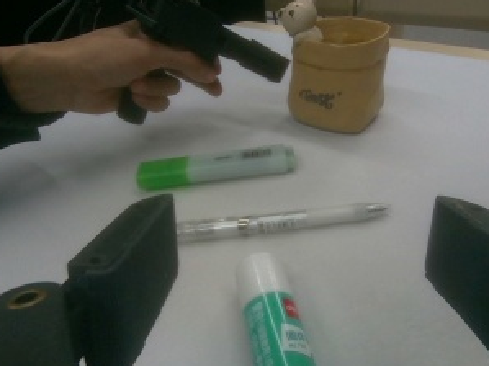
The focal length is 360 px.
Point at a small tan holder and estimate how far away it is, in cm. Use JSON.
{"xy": [337, 64], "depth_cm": 27.4}
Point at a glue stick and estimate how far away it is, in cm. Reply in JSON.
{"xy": [283, 357], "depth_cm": 13.9}
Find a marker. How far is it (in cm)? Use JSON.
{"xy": [265, 160], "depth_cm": 27.0}
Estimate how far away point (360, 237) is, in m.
0.218
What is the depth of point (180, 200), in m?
0.264
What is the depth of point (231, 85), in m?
0.418
